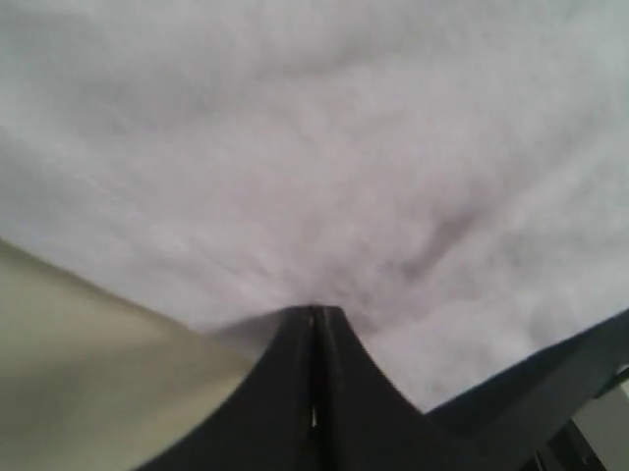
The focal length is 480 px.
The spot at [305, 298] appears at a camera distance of 4.8 inches.
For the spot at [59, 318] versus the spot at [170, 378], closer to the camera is the spot at [59, 318].
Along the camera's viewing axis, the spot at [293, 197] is 4.1 inches out.
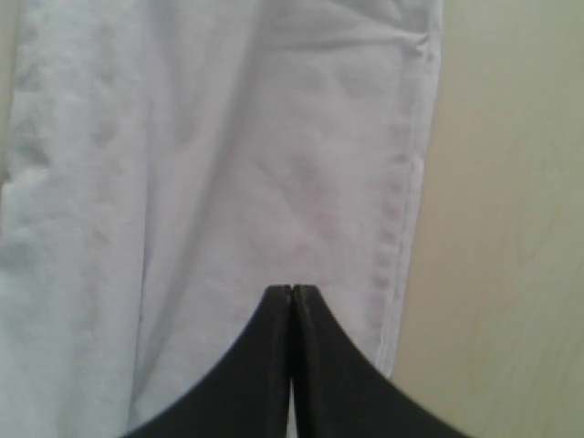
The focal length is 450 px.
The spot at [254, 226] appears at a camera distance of 8.8 inches.
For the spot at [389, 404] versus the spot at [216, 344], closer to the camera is the spot at [389, 404].
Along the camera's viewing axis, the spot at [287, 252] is 8.8 inches out.
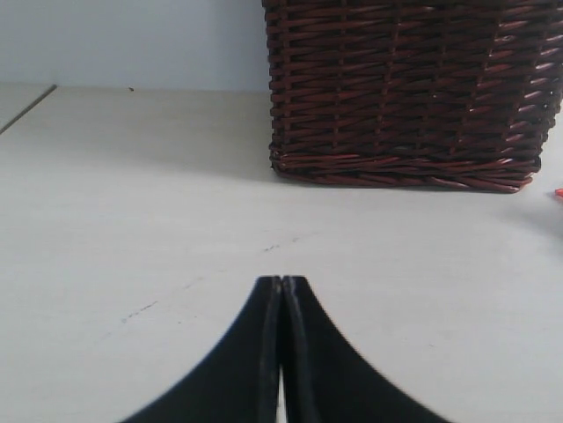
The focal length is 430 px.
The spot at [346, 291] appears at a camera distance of 13.9 inches.
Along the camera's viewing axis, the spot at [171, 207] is 17.4 inches out.
